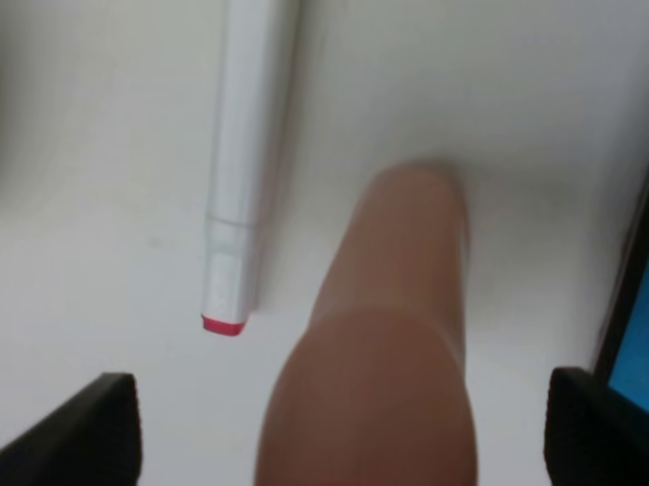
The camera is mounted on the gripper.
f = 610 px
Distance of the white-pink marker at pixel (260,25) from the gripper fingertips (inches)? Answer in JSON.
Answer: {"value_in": 3.3}
